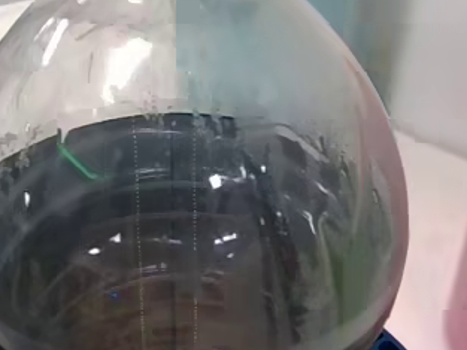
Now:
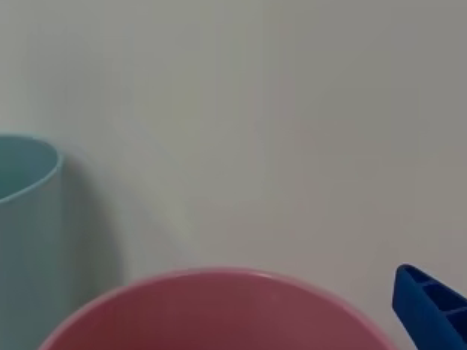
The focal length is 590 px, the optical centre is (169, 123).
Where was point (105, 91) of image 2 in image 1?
out of view
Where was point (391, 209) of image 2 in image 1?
out of view
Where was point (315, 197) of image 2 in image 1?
out of view
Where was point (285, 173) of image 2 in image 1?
out of view
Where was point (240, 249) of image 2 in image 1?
out of view
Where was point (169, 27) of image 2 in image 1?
out of view
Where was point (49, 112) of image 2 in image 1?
out of view
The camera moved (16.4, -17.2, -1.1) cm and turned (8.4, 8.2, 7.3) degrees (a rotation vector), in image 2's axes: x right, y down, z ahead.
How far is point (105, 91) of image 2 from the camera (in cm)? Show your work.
In image 1: out of view, so can't triangulate
Depth ≈ 49.0 cm
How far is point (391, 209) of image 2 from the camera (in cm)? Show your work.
In image 1: out of view, so can't triangulate
Depth ≈ 34.6 cm
